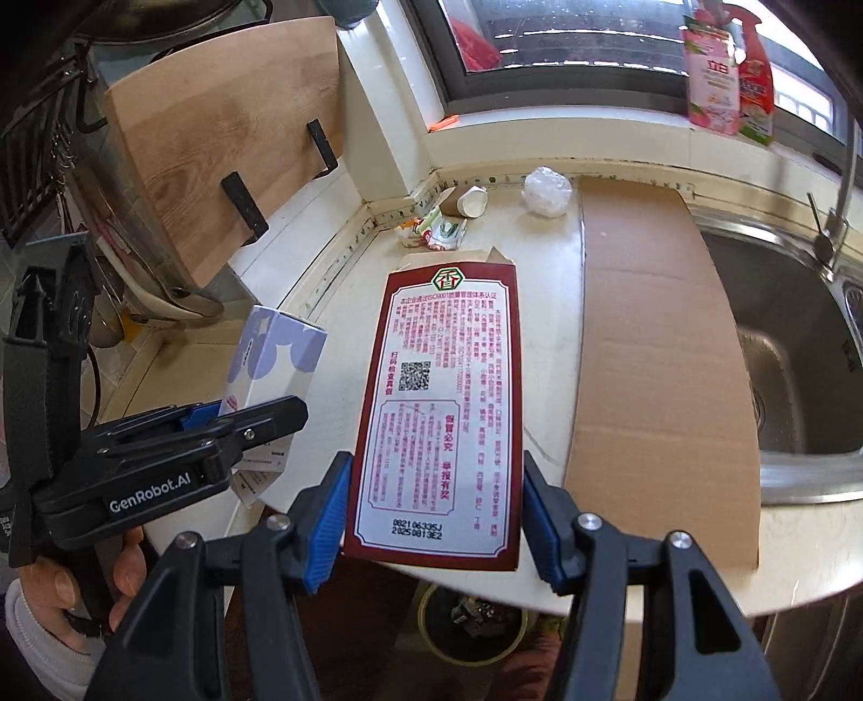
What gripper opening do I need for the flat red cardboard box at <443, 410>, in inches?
~2.2 in

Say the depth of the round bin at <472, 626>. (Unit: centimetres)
~68.6 cm

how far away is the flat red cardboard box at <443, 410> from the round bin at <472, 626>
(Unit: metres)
~0.891 m

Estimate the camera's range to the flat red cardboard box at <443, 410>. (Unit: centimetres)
~11.0 cm

